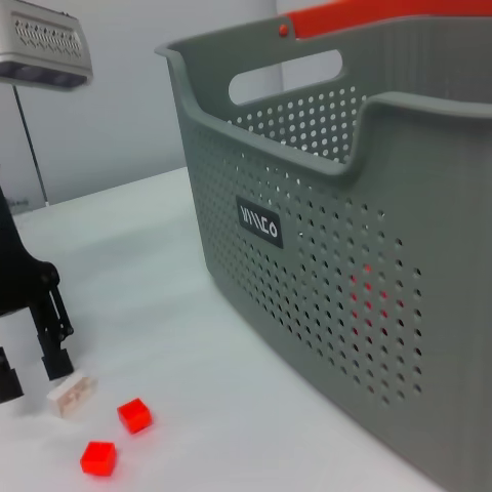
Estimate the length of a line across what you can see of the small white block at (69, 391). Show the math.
Physical size: about 2.1 cm
Edge pixels: (60, 381), (79, 403)
Size in pixels = sqrt((79 - 60)^2 + (403 - 381)^2) = 29 px
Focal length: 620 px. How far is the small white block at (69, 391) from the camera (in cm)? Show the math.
Depth = focal length * physical size / size in pixels = 620 * 2.1 / 29 = 44.9 cm
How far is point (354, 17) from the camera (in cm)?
54.3
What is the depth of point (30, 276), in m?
0.401
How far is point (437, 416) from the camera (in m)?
0.283
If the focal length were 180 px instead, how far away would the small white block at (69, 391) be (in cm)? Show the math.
Depth = focal length * physical size / size in pixels = 180 * 2.1 / 29 = 13.0 cm
